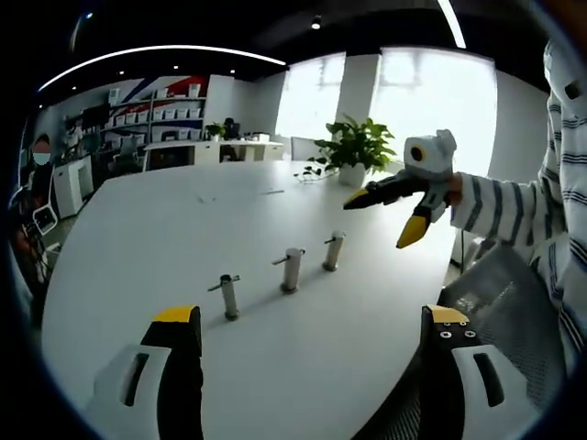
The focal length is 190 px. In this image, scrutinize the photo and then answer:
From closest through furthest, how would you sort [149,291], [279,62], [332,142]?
[149,291]
[332,142]
[279,62]

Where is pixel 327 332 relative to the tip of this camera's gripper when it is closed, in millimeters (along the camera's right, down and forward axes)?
(22, 76, 99)

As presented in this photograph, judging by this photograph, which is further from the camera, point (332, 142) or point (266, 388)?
point (332, 142)

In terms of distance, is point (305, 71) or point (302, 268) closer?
point (302, 268)

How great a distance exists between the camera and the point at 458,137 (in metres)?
1.632

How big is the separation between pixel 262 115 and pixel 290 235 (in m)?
5.049

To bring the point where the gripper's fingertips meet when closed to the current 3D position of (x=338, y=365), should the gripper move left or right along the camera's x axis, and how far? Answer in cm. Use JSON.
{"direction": "right", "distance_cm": 3.1}

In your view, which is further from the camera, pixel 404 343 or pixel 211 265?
pixel 211 265

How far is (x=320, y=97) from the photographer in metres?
3.077

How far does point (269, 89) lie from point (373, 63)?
301.9cm

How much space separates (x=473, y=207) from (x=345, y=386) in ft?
1.029

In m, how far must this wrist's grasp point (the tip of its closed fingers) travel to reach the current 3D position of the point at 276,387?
0.110

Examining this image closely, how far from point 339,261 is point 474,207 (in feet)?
0.868

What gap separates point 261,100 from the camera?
4.351 m

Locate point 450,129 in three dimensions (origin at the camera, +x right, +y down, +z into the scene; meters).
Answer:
(1.732, -1.144, 1.673)

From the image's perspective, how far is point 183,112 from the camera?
11.455ft

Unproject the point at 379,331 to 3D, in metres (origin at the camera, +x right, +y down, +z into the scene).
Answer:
(0.096, 0.144, 0.220)

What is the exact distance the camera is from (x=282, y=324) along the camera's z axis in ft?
0.711

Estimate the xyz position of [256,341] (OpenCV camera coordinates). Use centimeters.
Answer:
(-5.8, 13.3, 18.6)

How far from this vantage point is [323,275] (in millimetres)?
315

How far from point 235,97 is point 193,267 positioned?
5786 millimetres

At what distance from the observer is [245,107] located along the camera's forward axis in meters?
4.718

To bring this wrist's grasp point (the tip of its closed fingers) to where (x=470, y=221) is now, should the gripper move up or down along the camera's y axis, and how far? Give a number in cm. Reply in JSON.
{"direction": "up", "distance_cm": 6.3}

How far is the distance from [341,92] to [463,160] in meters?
2.113

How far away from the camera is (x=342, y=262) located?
0.356m

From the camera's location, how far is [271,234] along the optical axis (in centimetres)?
40.6

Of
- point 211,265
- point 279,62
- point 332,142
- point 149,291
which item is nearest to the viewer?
point 149,291
